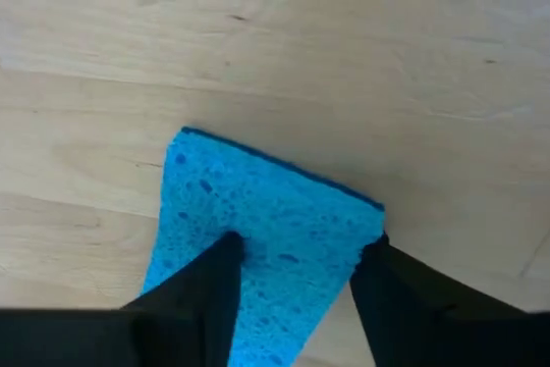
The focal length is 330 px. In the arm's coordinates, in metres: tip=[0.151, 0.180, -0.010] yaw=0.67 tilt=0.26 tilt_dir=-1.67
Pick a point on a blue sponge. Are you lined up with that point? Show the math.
Blue sponge: pixel (306, 222)
Spot straight below the gripper: (290, 241)
Gap right in the picture ≈ 0.005 m
Gap up in the picture ≈ 0.018 m
Picture right, in the arm's axes = (cos(yaw), sin(yaw)) = (cos(0.67), sin(0.67)) = (0.784, 0.621)
Picture up, in the arm's axes = (-sin(yaw), cos(yaw)) = (-0.621, 0.784)
Move = gap right * picture right + gap up * picture up = 0.005 * (0.784, 0.621) + 0.018 * (-0.621, 0.784) = (-0.007, 0.017) m
Target = tip + move = (0.151, 0.180) + (-0.007, 0.017) = (0.144, 0.197) m
Length of the move = sqrt((-0.007)^2 + 0.017^2) = 0.018 m
Lined up (within 0.02 m)? 0.018 < 0.02, so yes
